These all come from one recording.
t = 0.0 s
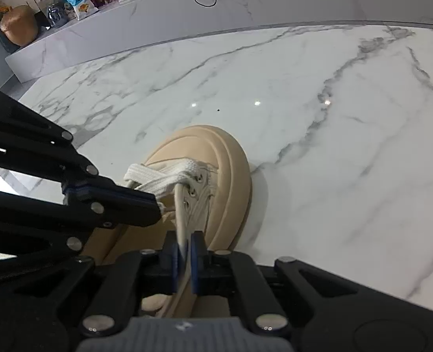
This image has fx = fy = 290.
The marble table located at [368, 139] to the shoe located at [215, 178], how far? Approximately 16.9 cm.
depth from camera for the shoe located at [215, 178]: 22.0 cm or so.
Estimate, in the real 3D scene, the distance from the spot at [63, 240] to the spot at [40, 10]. approx 258.5 cm
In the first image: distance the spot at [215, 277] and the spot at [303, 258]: Roughly 14.0 cm in a straight line.
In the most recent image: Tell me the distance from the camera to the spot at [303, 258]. It's roughly 21.8 cm from the lens.
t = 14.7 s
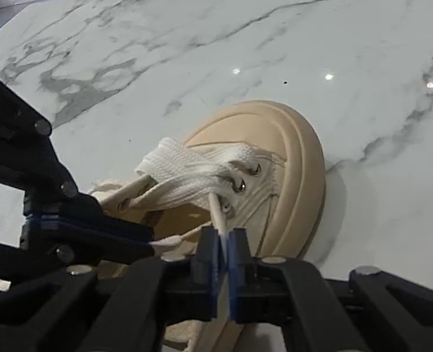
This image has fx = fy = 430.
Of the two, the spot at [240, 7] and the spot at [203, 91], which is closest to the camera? That's the spot at [203, 91].
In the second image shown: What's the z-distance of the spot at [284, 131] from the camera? 25.1 cm from the camera.
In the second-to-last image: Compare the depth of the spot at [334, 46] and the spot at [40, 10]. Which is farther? The spot at [40, 10], by depth.
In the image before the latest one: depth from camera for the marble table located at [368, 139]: It's roughly 27.1 cm from the lens.
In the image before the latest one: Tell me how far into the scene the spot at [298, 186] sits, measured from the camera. Roughly 26.2 cm.
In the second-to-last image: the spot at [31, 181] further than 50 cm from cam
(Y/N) N
